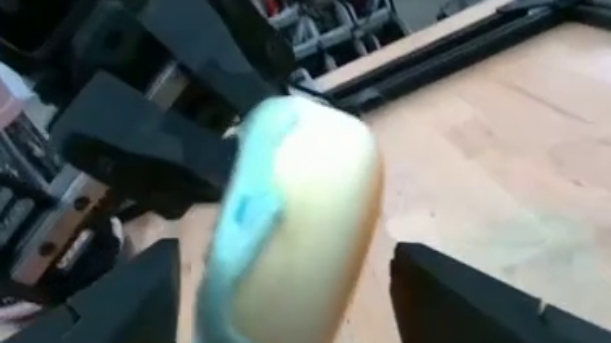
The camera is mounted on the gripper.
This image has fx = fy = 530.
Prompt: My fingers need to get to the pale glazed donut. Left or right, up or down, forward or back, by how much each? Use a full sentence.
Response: I can touch the pale glazed donut with my fingertips by moving 0.1 cm to the right, 1.7 cm up and 1.1 cm back.

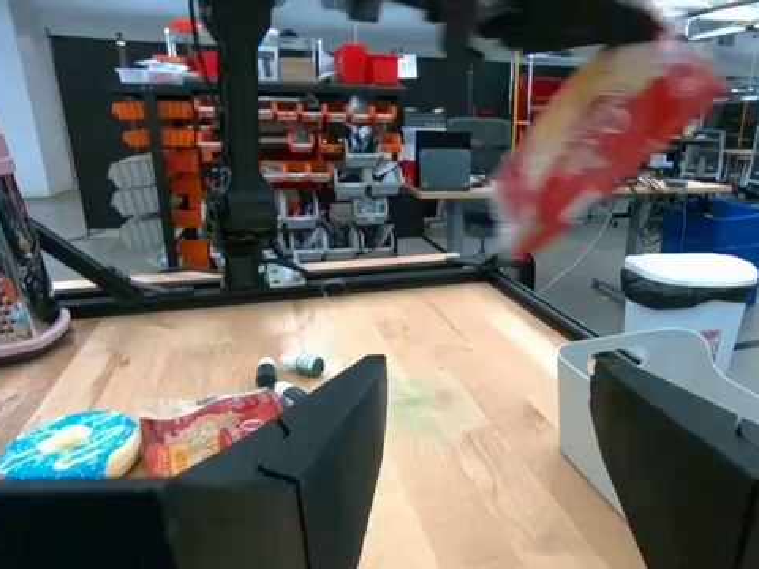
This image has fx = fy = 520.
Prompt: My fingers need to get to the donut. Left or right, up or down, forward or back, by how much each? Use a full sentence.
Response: I can touch the donut with my fingertips by moving 25.4 cm to the left, 16.7 cm down and 19.1 cm forward.

